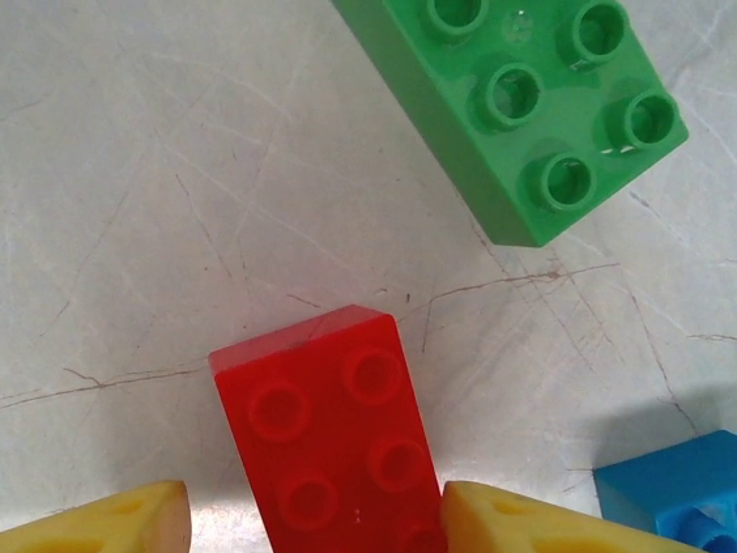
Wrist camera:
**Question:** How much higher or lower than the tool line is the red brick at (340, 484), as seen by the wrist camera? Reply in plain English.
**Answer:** In the wrist view, the vertical jog that puts the tool tip in line with the red brick at (340, 484) is 0.010 metres up.

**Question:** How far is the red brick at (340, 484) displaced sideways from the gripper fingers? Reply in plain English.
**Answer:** With respect to the gripper tips, the lateral displacement of the red brick at (340, 484) is 0.004 metres right.

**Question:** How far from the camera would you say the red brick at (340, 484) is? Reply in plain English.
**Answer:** The camera depth at the red brick at (340, 484) is 0.084 metres.

